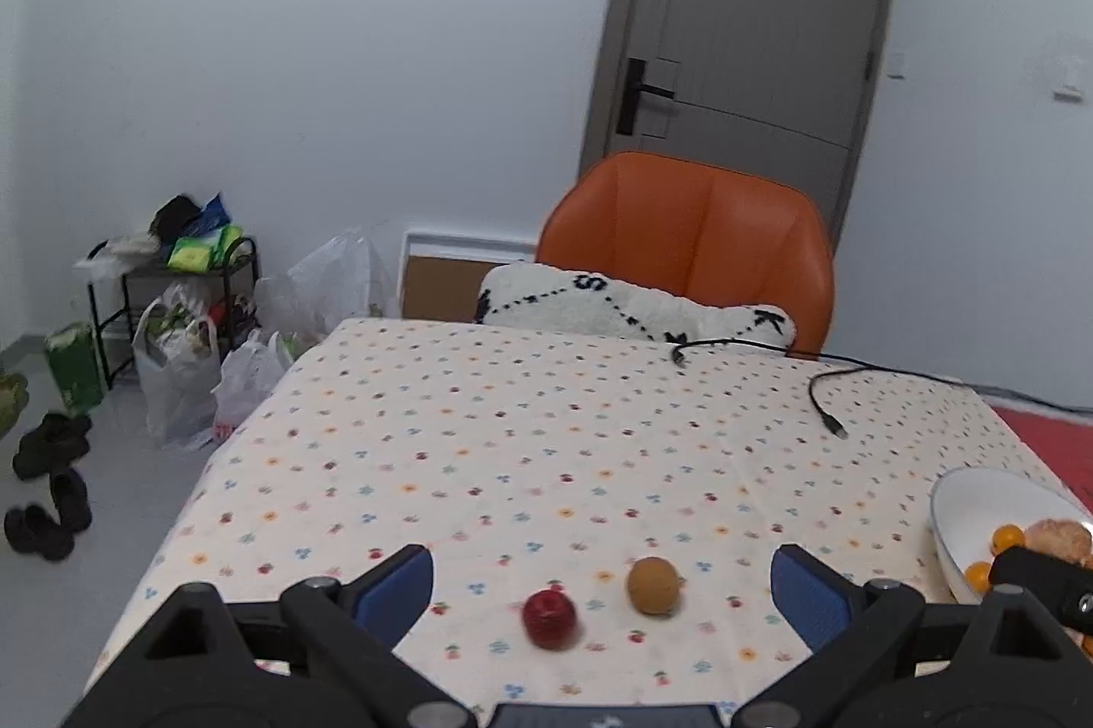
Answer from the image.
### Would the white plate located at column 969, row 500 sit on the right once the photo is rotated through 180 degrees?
no

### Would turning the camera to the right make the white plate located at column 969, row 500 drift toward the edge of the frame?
no

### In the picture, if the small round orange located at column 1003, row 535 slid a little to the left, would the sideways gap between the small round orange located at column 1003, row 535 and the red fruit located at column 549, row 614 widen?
no

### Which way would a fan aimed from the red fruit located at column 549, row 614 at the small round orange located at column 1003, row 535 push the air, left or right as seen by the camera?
right

